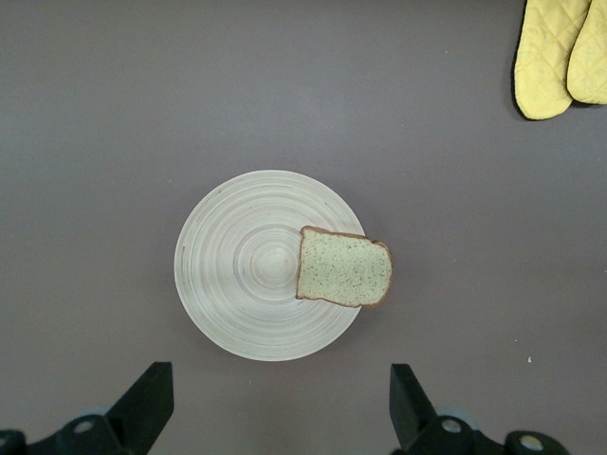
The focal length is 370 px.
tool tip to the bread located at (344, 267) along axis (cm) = 38.5
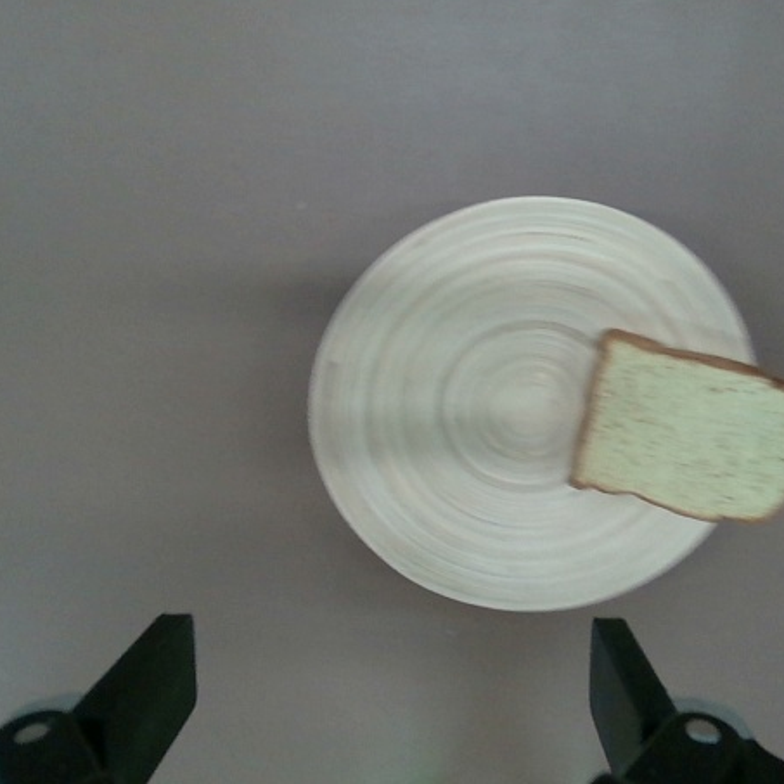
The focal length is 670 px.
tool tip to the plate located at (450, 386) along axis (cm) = 31.1
